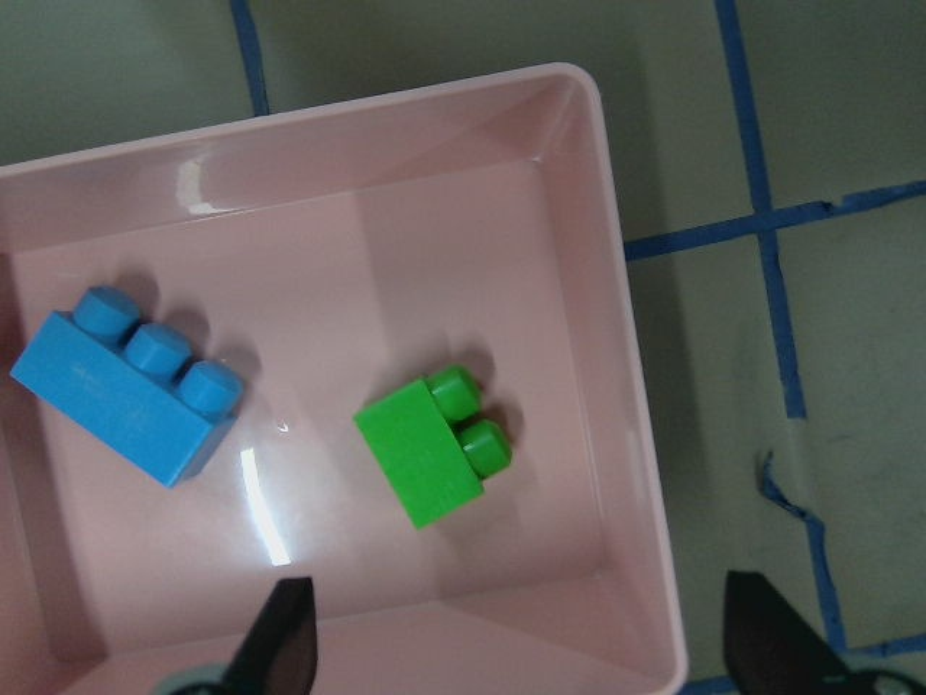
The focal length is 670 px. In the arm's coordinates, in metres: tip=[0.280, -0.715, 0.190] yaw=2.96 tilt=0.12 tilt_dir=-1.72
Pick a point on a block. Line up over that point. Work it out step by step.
Block: pixel (107, 369)
Where the gripper would land: (494, 471)
Error right in the image ≈ -0.178 m
Error up in the image ≈ 0.053 m
Image right, in the arm's axes = (cos(yaw), sin(yaw)) = (cos(2.96), sin(2.96)) = (-0.984, 0.181)
Image up, in the arm's axes = (-sin(yaw), cos(yaw)) = (-0.181, -0.984)
Move = error right × image right + error up × image up = -0.178 × (-0.984, 0.181) + 0.053 × (-0.181, -0.984) = (0.166, -0.084) m
Target = tip + move = (0.280, -0.715) + (0.166, -0.084) = (0.446, -0.799) m
Length of the move = √(0.166² + (-0.084)²) = 0.186 m
Lined up before moving (within 0.02 m)? 0.186 ≥ 0.02, so no
